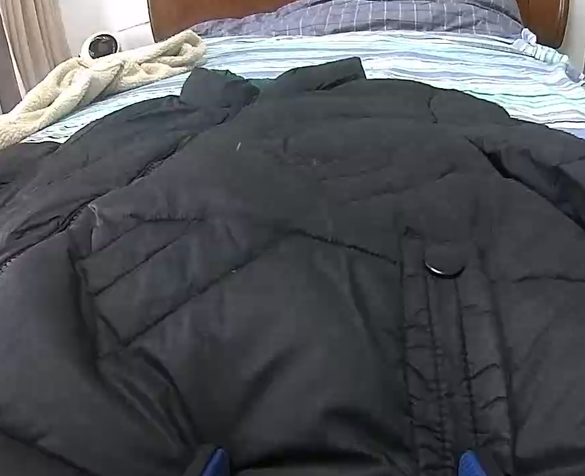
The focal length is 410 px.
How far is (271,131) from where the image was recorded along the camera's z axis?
29.7cm

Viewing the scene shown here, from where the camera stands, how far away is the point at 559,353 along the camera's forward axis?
10.5 cm

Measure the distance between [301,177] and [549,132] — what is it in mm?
172

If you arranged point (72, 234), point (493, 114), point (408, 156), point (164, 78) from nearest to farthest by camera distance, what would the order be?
point (72, 234)
point (408, 156)
point (493, 114)
point (164, 78)

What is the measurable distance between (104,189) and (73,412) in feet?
0.57

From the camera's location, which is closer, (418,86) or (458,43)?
(418,86)

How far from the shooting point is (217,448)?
98mm

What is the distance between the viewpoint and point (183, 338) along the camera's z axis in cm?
12.6

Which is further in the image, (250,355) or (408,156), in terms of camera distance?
(408,156)

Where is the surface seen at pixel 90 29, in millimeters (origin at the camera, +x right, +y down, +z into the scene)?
(-1186, -1290, 1999)

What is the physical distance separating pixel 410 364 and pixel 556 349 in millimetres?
48

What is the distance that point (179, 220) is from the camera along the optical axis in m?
0.17

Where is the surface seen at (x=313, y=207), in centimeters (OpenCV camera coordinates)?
(0.9, -1.3, 17.8)

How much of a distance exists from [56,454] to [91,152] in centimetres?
32.9

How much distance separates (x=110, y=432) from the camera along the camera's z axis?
0.10 metres

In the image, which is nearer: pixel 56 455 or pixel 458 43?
pixel 56 455

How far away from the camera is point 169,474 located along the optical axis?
0.10 m

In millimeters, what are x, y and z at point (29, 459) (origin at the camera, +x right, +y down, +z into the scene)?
(-83, 59, 93)

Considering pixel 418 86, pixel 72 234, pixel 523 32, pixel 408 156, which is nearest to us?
pixel 72 234

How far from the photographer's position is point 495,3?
4.041ft

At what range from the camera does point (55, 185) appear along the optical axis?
0.28m

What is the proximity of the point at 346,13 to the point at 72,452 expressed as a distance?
155.2 centimetres

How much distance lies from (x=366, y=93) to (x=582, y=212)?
263 mm
